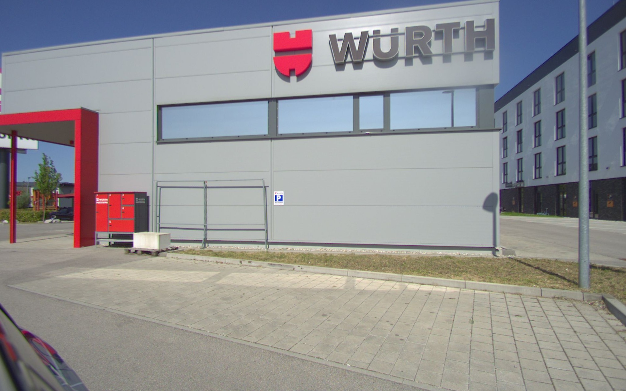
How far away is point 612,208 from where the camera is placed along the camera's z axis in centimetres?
2264

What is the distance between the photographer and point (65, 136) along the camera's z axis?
42.4ft

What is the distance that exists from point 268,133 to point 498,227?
6.85m

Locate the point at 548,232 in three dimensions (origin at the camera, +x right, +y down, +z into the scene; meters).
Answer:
(10.97, 1.68, 14.83)

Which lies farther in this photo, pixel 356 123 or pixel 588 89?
pixel 356 123

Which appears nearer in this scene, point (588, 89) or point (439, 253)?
point (588, 89)

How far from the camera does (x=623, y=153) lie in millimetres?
21664

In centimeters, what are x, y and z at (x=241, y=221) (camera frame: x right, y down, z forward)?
(-201, 81, 983)

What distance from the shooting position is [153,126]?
10.5m

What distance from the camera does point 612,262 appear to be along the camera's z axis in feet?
24.1

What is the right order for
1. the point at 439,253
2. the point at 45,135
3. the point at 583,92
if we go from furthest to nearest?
the point at 45,135, the point at 439,253, the point at 583,92

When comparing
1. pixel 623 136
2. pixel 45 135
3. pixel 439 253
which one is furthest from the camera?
pixel 623 136

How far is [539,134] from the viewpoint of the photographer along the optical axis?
32.8 meters

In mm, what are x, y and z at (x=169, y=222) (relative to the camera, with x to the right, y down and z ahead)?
(-4382, 861, 10259)

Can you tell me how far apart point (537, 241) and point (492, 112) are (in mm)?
5960

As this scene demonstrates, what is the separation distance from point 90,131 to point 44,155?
23966 mm

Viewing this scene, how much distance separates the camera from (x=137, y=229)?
1005cm

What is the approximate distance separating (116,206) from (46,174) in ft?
81.6

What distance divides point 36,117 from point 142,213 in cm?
468

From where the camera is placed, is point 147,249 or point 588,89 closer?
point 588,89

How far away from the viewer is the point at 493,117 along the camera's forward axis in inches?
340

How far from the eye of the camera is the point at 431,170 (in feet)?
28.9

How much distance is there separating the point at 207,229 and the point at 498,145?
8.54 m
